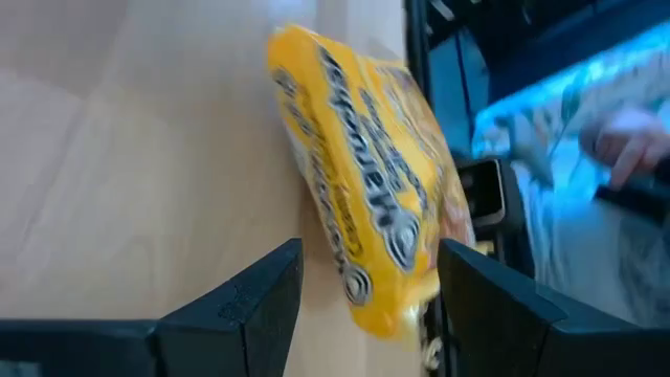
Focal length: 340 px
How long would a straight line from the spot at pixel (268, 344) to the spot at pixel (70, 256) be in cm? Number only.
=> 7.8
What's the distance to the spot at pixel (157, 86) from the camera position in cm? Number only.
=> 14.0
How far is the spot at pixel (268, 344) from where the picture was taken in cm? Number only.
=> 7.2
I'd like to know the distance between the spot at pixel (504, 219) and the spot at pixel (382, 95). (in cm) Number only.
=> 10.0
